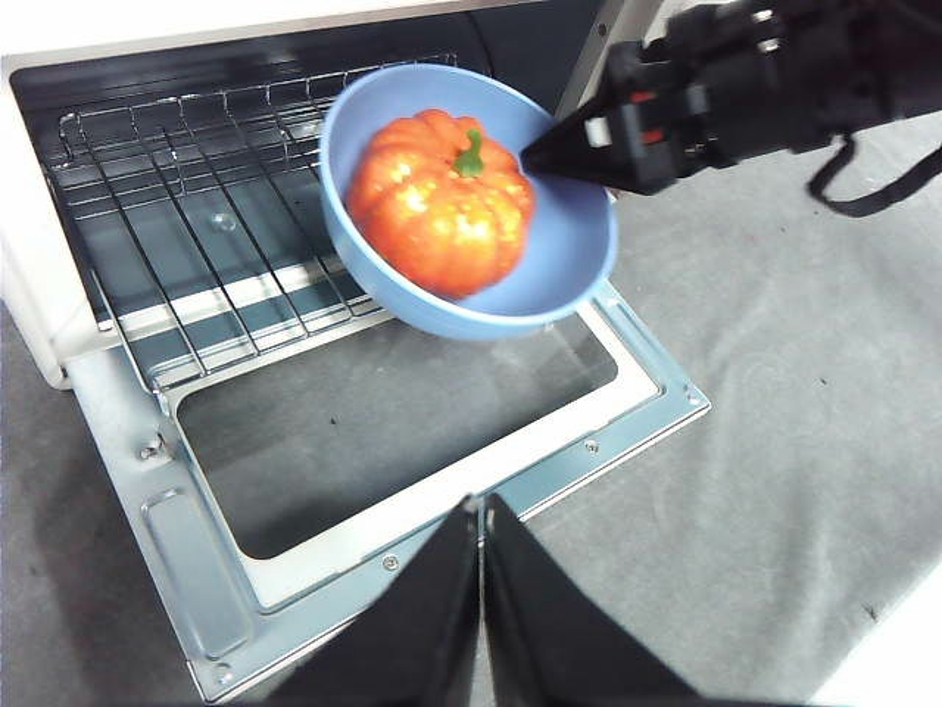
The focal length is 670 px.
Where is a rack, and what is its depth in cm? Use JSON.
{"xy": [192, 192], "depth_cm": 39.3}
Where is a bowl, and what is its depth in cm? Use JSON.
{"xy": [567, 273], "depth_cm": 33.8}
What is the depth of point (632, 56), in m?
0.296
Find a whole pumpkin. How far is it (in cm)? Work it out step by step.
Position in the image: (439, 201)
Edges: (374, 136), (512, 268)
Size in pixels = √((512 − 374)² + (268 − 136)²) = 191 px
Physical size ≈ 9.0 cm
Distance = focal length × physical size ÷ size in pixels = 670 × 9.0 ÷ 191 = 31.6 cm
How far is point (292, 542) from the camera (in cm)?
32.7
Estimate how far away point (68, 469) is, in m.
0.318
